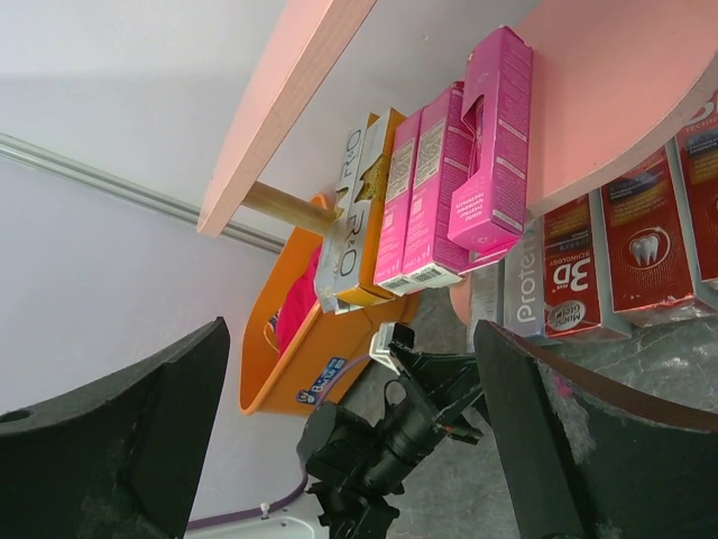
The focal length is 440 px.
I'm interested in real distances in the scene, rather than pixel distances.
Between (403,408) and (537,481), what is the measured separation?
35.9 centimetres

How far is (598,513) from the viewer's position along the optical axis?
2.99 inches

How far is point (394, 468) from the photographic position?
443mm

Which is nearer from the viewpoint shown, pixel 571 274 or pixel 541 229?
pixel 571 274

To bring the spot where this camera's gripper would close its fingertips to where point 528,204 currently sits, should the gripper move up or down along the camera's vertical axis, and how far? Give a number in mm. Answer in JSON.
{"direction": "up", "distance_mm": 62}

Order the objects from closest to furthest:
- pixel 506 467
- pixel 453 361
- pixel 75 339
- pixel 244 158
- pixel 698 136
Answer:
pixel 506 467 < pixel 244 158 < pixel 698 136 < pixel 453 361 < pixel 75 339

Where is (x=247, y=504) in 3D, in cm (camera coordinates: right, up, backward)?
(-20.9, -44.6, -82.8)

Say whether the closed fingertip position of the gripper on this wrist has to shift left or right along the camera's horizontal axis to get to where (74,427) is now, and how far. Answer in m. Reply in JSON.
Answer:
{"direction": "left", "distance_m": 0.042}

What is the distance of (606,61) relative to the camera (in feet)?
0.843

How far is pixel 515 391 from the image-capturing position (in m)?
0.113

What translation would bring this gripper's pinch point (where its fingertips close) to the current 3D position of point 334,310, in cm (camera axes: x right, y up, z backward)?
(-1.9, -1.8, -27.5)

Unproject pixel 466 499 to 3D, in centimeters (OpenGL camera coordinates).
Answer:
(12.3, -25.7, -49.0)

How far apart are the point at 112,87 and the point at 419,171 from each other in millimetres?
551

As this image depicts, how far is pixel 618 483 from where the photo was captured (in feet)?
0.229

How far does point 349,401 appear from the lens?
0.787 meters

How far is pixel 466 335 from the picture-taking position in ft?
1.880

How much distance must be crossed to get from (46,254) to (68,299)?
0.305ft

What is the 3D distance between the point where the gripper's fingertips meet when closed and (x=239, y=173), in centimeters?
17.4

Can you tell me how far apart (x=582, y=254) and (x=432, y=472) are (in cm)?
33.4

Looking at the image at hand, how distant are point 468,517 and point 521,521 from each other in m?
0.430

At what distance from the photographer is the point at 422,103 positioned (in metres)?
0.596

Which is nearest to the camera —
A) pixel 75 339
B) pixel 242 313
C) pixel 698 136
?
pixel 698 136

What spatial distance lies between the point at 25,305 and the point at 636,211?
35.52 inches

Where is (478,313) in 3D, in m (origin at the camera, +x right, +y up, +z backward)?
(0.131, -0.047, -0.472)

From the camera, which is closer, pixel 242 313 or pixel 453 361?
pixel 453 361

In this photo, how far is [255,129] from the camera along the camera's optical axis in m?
0.255
